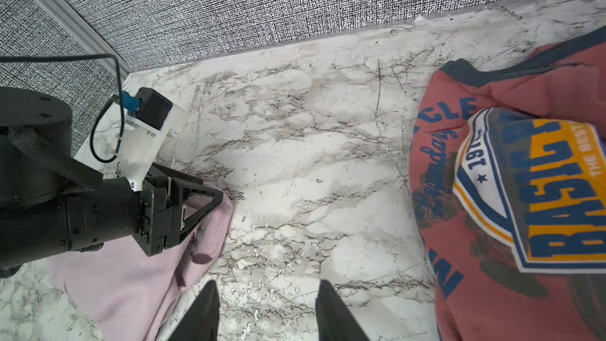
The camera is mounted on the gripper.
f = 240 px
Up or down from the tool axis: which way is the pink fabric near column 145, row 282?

down

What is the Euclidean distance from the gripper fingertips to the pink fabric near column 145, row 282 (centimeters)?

30.0 cm

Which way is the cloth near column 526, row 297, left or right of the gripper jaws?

right

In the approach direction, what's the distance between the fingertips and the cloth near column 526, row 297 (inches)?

1.6 in

